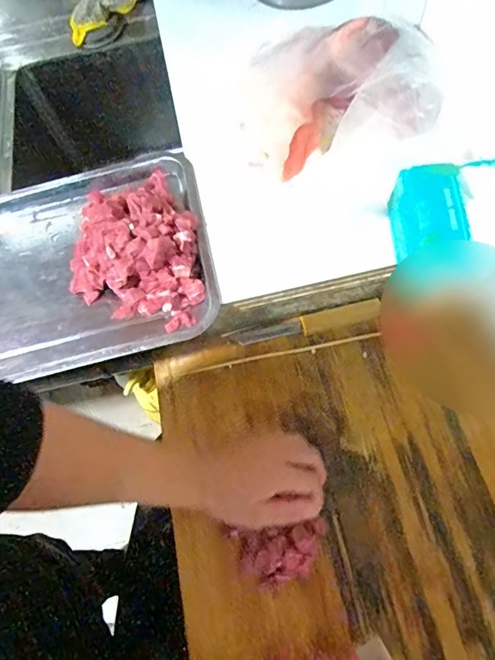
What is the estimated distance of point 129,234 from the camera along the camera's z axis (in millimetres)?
460

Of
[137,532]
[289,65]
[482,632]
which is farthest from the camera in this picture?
[137,532]

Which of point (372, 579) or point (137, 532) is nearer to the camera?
point (372, 579)

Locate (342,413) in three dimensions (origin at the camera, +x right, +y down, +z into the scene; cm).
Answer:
(10.3, 9.2, 48.3)

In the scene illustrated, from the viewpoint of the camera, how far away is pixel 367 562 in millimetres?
425

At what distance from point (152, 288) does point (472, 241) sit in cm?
31.6

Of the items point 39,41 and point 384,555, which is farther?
point 39,41

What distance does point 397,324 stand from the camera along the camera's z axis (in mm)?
499

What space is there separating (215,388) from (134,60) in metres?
0.602

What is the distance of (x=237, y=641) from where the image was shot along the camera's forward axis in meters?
0.406

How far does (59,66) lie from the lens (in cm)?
71.2

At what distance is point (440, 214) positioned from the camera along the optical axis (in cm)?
41.2

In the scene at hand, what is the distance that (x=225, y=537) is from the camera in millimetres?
435

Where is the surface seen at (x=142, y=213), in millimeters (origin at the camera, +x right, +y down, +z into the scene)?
(-116, -128, 485)

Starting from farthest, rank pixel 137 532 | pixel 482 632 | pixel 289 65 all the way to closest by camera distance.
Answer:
1. pixel 137 532
2. pixel 289 65
3. pixel 482 632

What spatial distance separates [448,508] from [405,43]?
0.479m

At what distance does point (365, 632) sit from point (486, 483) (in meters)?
0.188

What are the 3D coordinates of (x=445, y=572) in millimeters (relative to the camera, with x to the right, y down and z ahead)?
(187, 229, 417)

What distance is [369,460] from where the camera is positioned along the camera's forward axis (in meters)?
0.462

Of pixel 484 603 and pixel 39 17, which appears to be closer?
pixel 484 603

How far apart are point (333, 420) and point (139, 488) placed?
8.61 inches

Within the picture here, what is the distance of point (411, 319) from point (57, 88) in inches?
27.27

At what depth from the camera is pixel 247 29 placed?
24.81 inches
